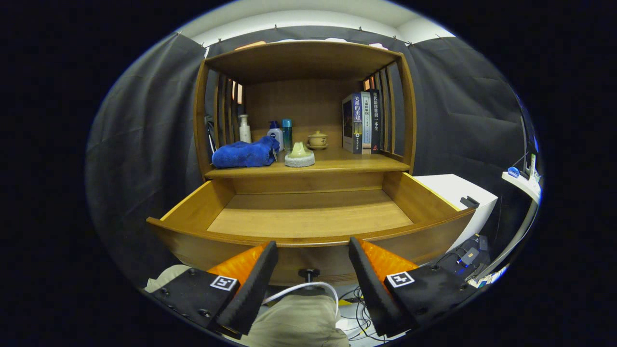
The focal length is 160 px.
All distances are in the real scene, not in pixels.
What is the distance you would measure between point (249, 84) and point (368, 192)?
0.72 meters

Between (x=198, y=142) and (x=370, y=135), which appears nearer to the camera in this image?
(x=198, y=142)

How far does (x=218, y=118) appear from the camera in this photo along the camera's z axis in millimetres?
392

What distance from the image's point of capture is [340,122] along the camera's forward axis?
655mm

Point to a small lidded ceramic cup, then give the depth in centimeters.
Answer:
(317,140), 59.5 centimeters

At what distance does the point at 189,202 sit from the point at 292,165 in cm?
26.7

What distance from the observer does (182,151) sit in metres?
0.81

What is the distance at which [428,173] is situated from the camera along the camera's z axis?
1.02 meters

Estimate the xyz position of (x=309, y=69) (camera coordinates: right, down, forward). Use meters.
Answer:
(-0.015, -0.478, 0.451)

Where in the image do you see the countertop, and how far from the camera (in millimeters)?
(338, 164), 399 millimeters

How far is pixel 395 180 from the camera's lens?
0.41 meters

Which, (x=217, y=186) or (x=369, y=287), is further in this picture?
(x=217, y=186)

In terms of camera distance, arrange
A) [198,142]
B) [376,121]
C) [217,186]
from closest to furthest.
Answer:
[198,142]
[217,186]
[376,121]

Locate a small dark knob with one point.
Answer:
(309, 274)

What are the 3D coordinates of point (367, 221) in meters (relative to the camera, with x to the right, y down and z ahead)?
(0.129, 0.114, 0.347)

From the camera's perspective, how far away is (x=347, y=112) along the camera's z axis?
0.55m

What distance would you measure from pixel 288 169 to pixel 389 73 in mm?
477

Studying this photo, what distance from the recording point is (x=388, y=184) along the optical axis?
0.45 m

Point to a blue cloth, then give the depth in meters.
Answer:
(244, 154), 0.369 meters

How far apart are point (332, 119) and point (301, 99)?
170 mm

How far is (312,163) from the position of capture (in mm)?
391
